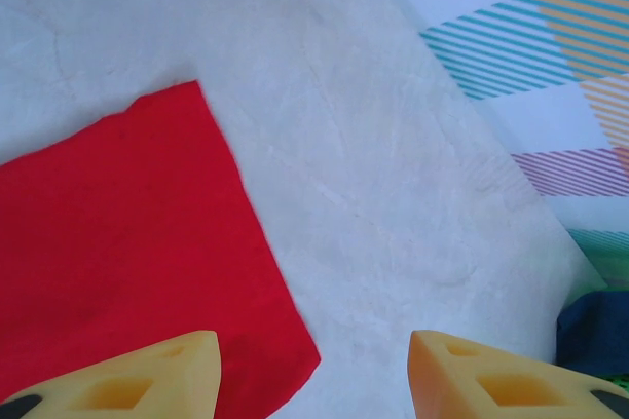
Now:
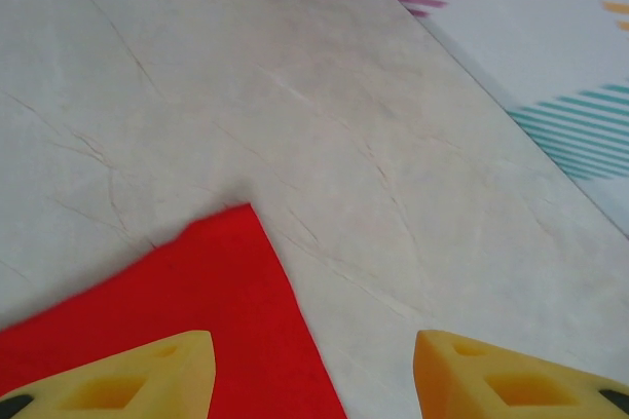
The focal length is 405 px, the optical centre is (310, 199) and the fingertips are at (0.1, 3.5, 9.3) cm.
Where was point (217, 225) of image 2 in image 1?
[166, 100]
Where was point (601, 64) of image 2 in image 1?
out of view
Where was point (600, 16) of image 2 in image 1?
out of view
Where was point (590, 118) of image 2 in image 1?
[484, 37]
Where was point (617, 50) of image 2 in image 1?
out of view
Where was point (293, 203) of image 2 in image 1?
[235, 90]
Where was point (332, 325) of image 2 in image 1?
[273, 206]
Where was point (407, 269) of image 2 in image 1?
[336, 162]
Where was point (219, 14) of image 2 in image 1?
out of view
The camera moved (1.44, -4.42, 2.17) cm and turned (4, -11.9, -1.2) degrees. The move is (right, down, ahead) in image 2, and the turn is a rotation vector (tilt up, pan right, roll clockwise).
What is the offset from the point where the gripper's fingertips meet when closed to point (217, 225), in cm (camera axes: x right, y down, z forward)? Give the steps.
In image 1: (166, 100)
Lens distortion: small
Corrected for the turn = (166, 100) rotated by (-4, 11.9, 1.2) degrees = (258, 132)
Shift in y = 132 − 225 = -93 px
Pixels from centre = 132 − 199 = -67 px
Depth = (focal length × move down − pixels from centre × move ahead) / shift = (405 × (-4.42) − (-67) × 2.17) / (-93) = (-1790.1 − (-145.39)) / (-93) = -1644.71 / (-93) = 17.7 cm
Right of the camera = (x − centre x) × depth / focal length = (217 − 310) × 17.7 / 405 = -4.1 cm
Down from the camera = (y − centre y) × depth / focal length = (225 − 199) × 17.7 / 405 = 1.1 cm
Offset = (right, down, depth) − fingertips = (-4.1, 1.1, 17.7) − (0.1, 3.5, 9.3) = (-4.2, -2.4, 8.4) cm
If I closed now, would that point be between the fingertips? no
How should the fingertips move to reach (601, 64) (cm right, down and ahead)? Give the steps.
In image 1: out of view, so can't triangulate
Depth ≈ 20.1 cm
Right of the camera ≈ 14.7 cm
Down from the camera ≈ -6.8 cm
Offset = (right, down, depth) − fingertips = (14.7, -6.8, 20.1) − (0.1, 3.5, 9.3) = (14.6, -10.3, 10.8) cm
If I closed now, would that point be between the fingertips? no
